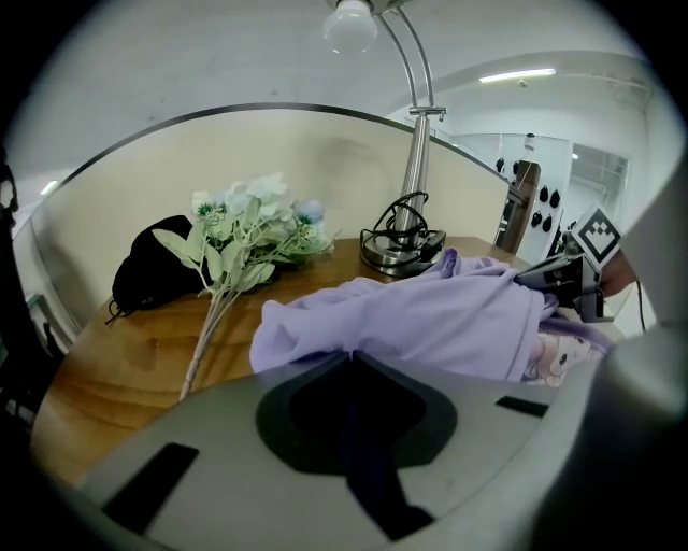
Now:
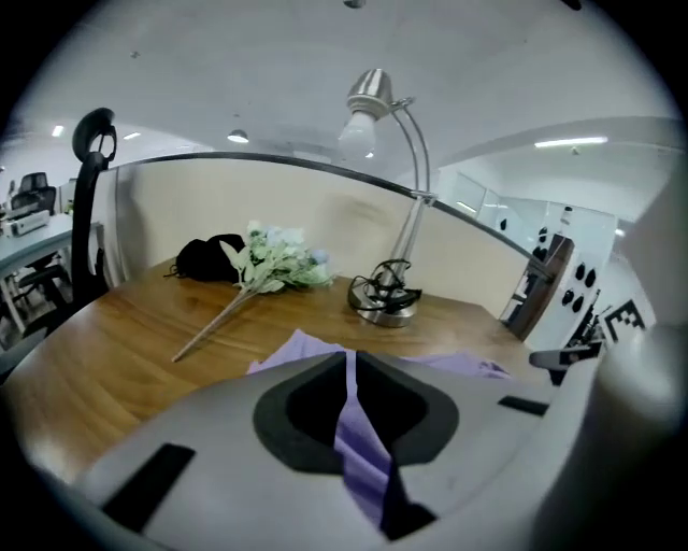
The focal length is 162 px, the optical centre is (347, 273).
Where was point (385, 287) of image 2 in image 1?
[403, 233]
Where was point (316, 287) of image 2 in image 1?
[317, 259]
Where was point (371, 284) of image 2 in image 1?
[383, 235]
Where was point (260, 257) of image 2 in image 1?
[224, 237]
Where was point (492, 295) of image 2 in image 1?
[483, 225]
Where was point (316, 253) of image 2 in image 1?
[307, 208]
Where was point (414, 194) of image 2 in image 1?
[414, 112]
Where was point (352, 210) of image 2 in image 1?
[330, 150]
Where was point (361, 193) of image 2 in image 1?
[337, 127]
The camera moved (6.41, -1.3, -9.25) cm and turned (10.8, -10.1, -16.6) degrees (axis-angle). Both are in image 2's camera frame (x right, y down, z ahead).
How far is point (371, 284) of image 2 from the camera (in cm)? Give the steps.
In image 1: (383, 235)
Lens distortion: small
Corrected for the turn = (383, 235) rotated by (-10.8, 10.1, 16.6) degrees = (419, 281)
Disparity in x = 419 - 371 = 48 px
Pixels from centre = 419 - 347 = 72 px
Depth = (focal length · move right - pixels from centre · move ahead) / disparity = (162 · 6.41 - 72 · (-9.25)) / 48 = (1038.42 - (-666)) / 48 = 1704.42 / 48 = 35.5 cm
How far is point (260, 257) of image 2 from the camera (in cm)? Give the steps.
In image 1: (224, 237)
Lens distortion: too large to triangulate
Estimated depth ≈ 27.4 cm
